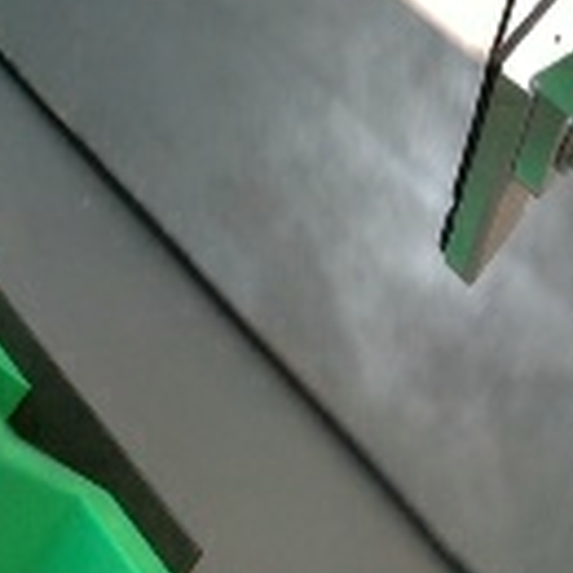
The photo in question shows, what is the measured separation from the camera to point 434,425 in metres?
0.37

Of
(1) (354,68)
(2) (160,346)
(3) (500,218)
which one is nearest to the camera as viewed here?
(3) (500,218)

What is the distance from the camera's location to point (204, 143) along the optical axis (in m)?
0.42

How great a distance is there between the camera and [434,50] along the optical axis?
1.433 ft

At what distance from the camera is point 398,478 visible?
36.1 cm

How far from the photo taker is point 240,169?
41.4 cm

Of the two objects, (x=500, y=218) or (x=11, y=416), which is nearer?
(x=500, y=218)

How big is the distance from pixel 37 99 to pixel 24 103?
0.01 meters

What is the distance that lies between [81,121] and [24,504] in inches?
11.78

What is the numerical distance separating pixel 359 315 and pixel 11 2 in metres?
0.29

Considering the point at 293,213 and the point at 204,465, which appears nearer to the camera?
the point at 204,465

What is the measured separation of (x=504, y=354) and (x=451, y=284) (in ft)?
0.13

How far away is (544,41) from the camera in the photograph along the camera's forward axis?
10.0cm

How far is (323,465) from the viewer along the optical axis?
35.4 centimetres

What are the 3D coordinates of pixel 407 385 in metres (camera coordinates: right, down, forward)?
(0.065, 0.039, 0.374)

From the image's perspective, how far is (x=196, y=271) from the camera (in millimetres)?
399

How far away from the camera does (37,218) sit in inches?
14.31

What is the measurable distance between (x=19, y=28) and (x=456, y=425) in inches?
13.20

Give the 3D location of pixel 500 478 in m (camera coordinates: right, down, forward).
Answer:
(0.109, 0.073, 0.359)

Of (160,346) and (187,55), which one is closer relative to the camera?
(160,346)

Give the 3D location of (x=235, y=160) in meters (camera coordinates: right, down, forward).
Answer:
(-0.031, -0.057, 0.416)

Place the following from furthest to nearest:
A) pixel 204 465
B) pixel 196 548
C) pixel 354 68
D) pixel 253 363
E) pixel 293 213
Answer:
pixel 354 68
pixel 293 213
pixel 253 363
pixel 204 465
pixel 196 548

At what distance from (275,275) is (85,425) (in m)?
0.17
